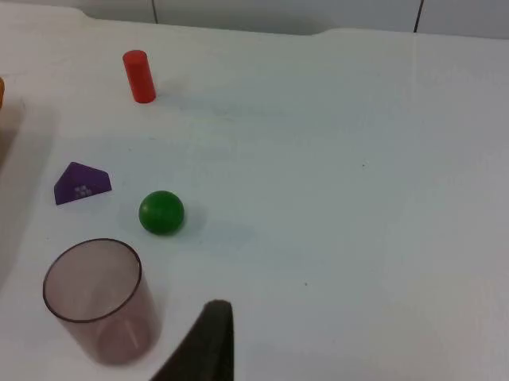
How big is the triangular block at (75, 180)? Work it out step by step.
Physical span: about 5.6 cm
Edges: (54, 186), (105, 172)
Span in pixels = sqrt((105 - 54)^2 + (186 - 172)^2) = 53 px
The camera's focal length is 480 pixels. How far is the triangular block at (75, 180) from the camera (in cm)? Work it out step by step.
Depth = focal length * physical span / span in pixels = 480 * 5.6 / 53 = 50.7 cm
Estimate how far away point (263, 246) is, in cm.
48.0
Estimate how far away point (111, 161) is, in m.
0.564
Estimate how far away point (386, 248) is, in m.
0.476
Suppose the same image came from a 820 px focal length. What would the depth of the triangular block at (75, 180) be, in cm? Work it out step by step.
Depth = focal length * physical span / span in pixels = 820 * 5.6 / 53 = 86.6 cm
